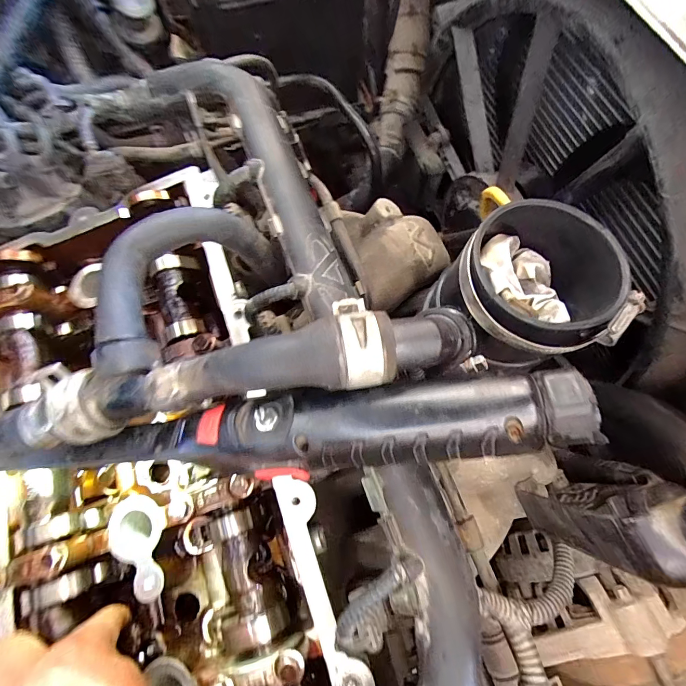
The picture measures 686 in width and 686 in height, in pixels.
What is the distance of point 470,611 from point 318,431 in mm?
108

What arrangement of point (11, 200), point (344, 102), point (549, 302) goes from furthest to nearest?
point (344, 102)
point (11, 200)
point (549, 302)

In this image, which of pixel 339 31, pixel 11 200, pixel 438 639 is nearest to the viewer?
pixel 438 639

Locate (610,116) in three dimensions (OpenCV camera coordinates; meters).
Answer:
(0.224, -0.190, 0.307)

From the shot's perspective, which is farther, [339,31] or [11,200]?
[339,31]

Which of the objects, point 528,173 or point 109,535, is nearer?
point 109,535

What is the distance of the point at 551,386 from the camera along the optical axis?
136mm

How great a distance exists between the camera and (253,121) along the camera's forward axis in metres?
0.253

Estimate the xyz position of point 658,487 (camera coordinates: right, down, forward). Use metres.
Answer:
(0.204, 0.094, 0.238)

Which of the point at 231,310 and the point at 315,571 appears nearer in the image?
the point at 315,571

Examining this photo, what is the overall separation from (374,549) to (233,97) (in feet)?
1.051

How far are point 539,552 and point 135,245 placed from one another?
310 millimetres

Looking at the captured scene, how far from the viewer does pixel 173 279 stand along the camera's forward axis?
26.9 cm

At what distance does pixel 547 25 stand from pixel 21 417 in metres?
0.429

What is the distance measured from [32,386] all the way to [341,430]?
0.798 feet

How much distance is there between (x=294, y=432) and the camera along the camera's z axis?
0.156 meters

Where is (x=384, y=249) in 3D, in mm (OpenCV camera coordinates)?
(31, -70, 275)

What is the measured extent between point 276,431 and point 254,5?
1.385ft

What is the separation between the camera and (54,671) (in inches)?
6.45

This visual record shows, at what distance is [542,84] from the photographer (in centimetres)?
30.6

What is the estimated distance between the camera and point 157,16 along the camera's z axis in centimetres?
31.1

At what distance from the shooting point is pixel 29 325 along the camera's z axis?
0.276m

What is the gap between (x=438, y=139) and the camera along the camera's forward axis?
0.470 metres
